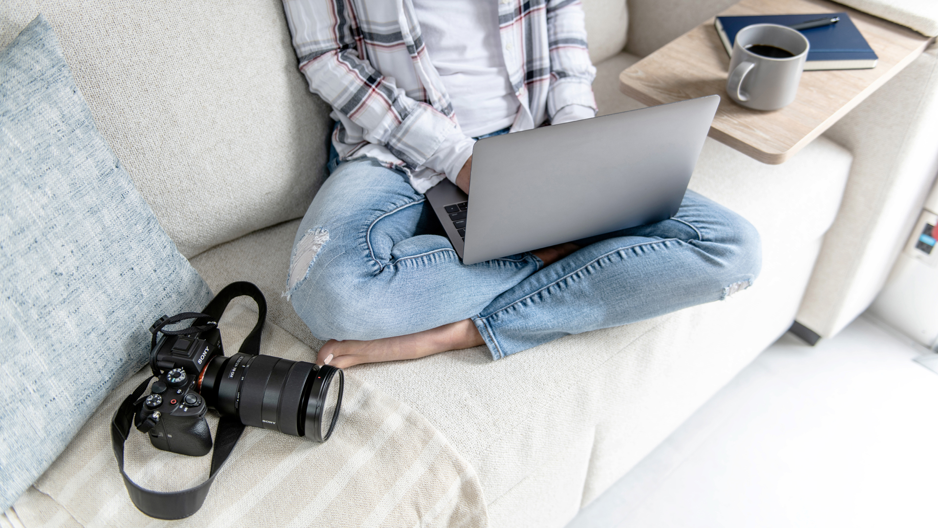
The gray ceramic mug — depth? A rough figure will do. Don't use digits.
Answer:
eighty-seven centimetres
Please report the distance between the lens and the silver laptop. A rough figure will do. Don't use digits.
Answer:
seventy-eight centimetres
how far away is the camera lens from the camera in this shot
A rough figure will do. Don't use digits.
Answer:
seventy-five centimetres
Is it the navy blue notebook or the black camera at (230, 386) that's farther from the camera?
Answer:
the navy blue notebook
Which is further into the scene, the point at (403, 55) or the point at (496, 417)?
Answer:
the point at (403, 55)
